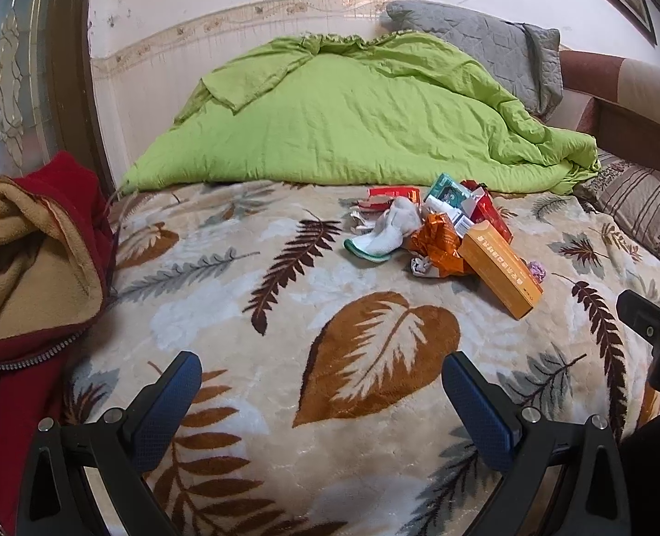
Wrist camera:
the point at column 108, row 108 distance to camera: 0.71 m
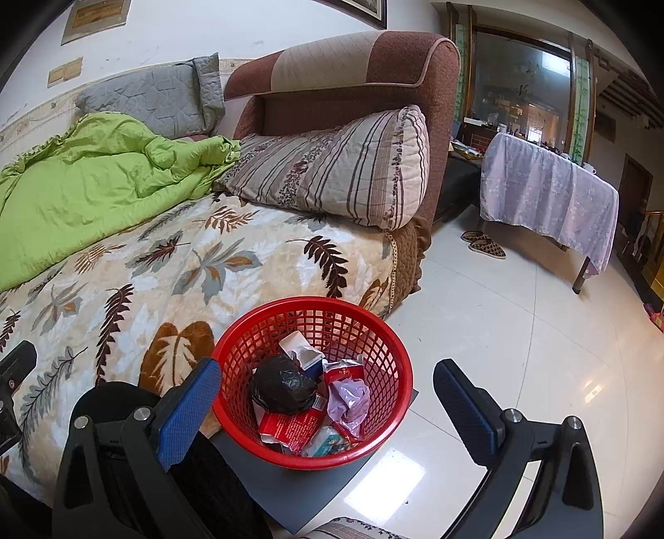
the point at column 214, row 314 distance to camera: 0.31 m
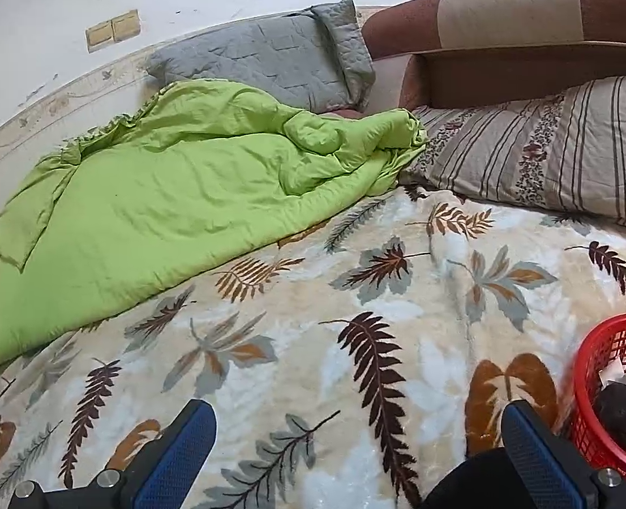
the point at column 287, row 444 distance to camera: 0.26 m
